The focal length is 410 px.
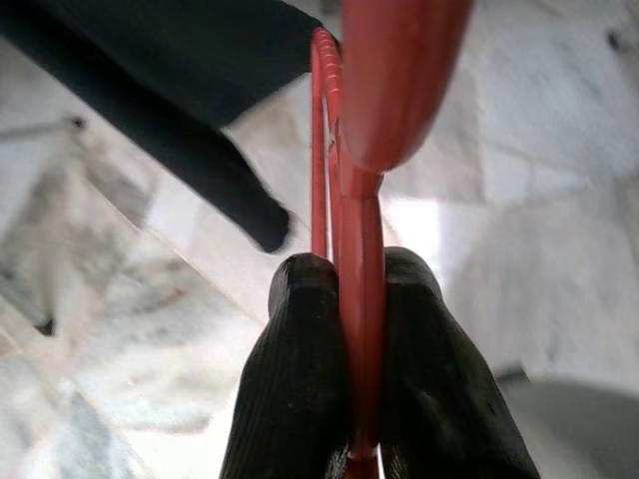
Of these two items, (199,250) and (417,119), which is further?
(199,250)

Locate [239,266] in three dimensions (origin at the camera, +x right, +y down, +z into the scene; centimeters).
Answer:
(-16.0, 5.3, 75.4)

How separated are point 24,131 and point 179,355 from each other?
670 millimetres

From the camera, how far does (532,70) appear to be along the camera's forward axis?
0.773 m

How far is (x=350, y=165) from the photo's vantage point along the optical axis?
2.66 inches

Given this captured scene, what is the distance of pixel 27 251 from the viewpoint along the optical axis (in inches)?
34.18

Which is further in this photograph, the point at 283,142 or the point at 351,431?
the point at 283,142

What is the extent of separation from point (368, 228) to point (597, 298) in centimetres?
67.7

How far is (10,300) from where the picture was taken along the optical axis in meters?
0.851

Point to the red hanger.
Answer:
[361,250]

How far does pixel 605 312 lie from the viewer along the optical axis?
0.603m

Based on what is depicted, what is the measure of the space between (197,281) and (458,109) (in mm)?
581

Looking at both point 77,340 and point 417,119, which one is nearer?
point 417,119

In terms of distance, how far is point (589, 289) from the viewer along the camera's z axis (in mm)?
615

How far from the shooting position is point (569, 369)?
596mm

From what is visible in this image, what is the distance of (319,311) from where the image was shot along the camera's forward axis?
0.221 ft

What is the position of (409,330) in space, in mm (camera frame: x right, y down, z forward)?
(13, 14, 64)

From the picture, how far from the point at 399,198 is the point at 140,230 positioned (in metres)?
0.517
